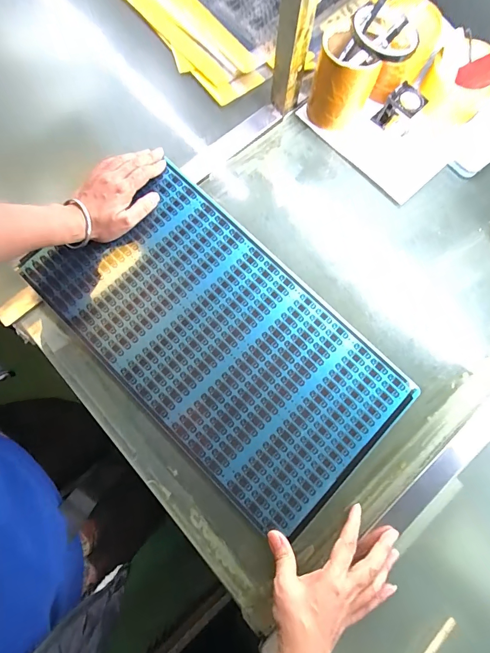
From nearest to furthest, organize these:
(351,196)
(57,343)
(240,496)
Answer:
(240,496), (57,343), (351,196)

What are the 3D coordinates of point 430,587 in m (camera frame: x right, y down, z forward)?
(0.244, 0.344, 0.455)

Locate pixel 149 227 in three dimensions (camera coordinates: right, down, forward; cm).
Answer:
(-13.1, -13.6, 47.2)

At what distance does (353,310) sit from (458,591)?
1.274 ft

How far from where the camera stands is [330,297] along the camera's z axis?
45.7 centimetres

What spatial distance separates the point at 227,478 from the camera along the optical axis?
0.404 meters

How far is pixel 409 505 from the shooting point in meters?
0.403

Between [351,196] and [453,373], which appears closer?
[453,373]

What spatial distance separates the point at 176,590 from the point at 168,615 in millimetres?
65

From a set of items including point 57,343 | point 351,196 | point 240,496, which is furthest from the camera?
point 351,196

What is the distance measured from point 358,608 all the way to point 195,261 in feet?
1.421

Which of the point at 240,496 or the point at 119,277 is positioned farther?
the point at 119,277

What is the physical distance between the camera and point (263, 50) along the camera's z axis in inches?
20.88

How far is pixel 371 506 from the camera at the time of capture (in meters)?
0.404

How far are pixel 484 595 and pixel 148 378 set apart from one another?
19.96 inches

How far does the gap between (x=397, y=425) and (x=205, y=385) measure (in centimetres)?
24.2

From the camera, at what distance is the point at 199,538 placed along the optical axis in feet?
1.301

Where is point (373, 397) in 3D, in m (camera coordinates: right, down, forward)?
(0.160, 0.088, 0.428)

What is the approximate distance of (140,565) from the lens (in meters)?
1.040

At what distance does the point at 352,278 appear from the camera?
0.465 metres

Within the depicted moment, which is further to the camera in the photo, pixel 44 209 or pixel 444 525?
pixel 444 525

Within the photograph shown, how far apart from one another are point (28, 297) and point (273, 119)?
1.404 ft

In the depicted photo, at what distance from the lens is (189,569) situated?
41.06 inches
